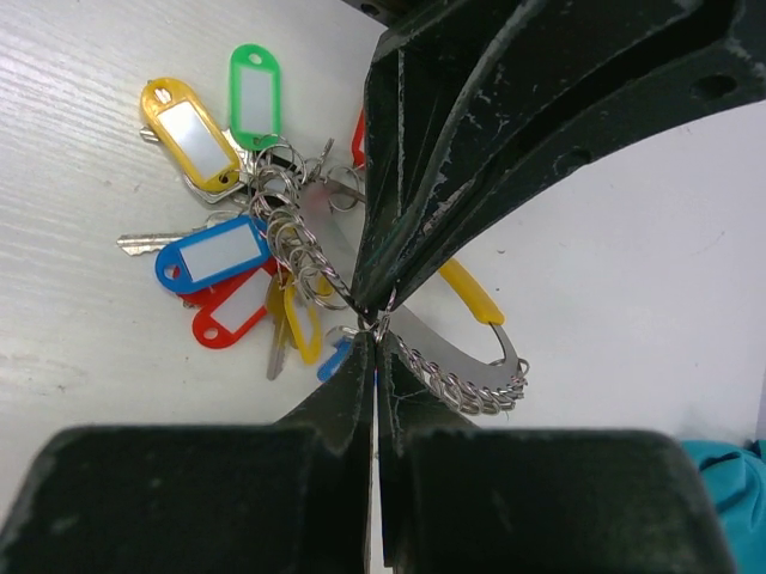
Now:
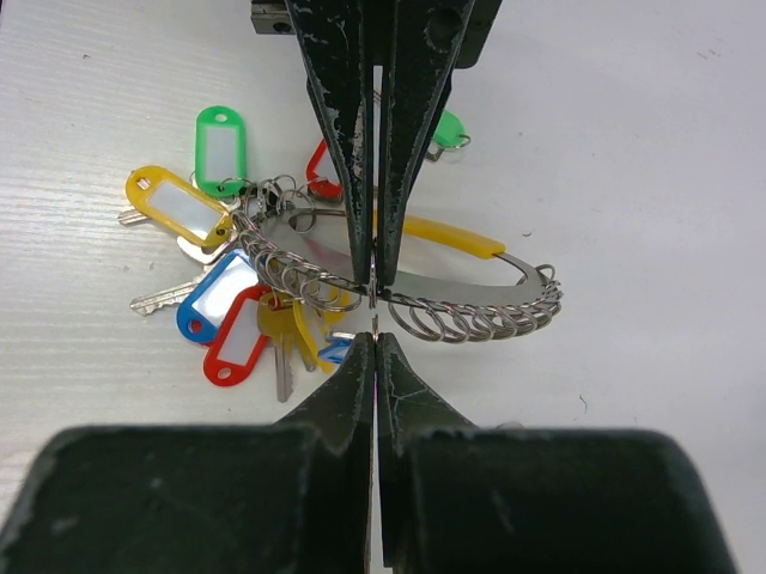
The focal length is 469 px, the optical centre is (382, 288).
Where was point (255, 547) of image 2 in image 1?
on the gripper
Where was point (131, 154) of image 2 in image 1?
[139, 57]
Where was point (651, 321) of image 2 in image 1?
[579, 355]
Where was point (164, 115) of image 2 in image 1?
[186, 25]
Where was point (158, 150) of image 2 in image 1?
[171, 62]
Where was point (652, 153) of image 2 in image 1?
[621, 206]
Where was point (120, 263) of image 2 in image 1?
[102, 176]
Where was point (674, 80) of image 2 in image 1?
[655, 145]
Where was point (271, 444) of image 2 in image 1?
on the gripper
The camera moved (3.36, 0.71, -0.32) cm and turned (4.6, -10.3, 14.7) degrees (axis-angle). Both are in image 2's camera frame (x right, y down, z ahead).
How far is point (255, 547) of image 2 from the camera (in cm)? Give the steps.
In image 1: it moves with the camera, so can't triangulate
Depth by eye ≈ 2.9 cm
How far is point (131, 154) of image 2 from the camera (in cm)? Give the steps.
In image 1: (139, 57)
Lens distortion: small
With the camera's turn undone = (139, 57) rotated by (-4.6, 10.3, -14.7) degrees = (203, 169)
Shift in x = 203 − 131 = 72 px
Pixels from centre = 203 − 382 = -179 px
Depth = (focal length × move right − pixels from centre × move ahead) ÷ shift = (469 × 3.36 − (-179) × (-0.32)) ÷ 72 = (1575.84 − 57.28) ÷ 72 = 1518.56 ÷ 72 = 21.1 cm
